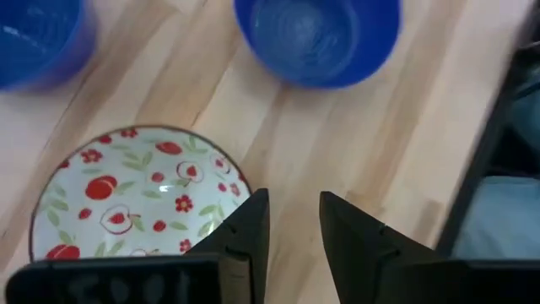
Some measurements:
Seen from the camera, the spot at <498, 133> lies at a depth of 26.4 centimeters.
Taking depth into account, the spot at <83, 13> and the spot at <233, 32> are 10.0 centimeters apart.
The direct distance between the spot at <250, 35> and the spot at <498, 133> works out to 25.3 centimeters.
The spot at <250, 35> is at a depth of 21.5 centimeters.
